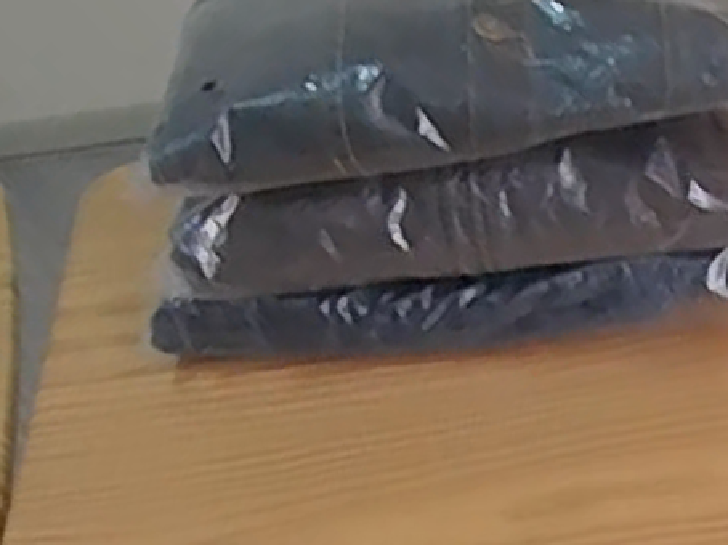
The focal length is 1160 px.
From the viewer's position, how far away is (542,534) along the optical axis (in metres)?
0.498

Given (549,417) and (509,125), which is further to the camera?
(549,417)

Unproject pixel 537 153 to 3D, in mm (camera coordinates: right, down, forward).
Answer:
(78, -53, 515)

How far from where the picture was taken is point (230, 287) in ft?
1.840

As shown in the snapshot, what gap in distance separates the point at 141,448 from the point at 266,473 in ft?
0.212

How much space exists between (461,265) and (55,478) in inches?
8.16

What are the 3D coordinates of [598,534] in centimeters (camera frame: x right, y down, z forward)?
(9.9, 11.0, 49.3)

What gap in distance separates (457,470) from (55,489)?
181 millimetres

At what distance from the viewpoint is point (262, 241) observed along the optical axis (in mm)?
548

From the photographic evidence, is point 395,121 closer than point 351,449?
Yes

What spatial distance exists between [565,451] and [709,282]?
110 millimetres

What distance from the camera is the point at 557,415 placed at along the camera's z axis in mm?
543

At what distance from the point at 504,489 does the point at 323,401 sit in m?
0.100

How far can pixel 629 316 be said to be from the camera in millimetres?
569

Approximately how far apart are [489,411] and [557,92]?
16.1 centimetres

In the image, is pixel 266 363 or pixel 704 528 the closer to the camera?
pixel 704 528

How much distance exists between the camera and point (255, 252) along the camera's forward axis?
0.552 metres

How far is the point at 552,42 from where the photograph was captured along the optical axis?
0.486m

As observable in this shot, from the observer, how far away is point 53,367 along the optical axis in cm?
61.0

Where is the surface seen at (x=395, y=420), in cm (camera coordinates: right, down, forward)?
(1.5, 6.9, 55.3)

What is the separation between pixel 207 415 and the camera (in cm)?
57.2
